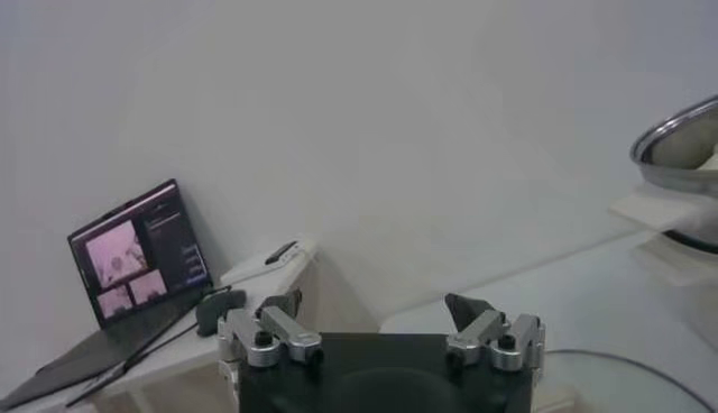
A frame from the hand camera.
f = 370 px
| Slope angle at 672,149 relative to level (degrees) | 74° |
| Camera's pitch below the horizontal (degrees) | 11° |
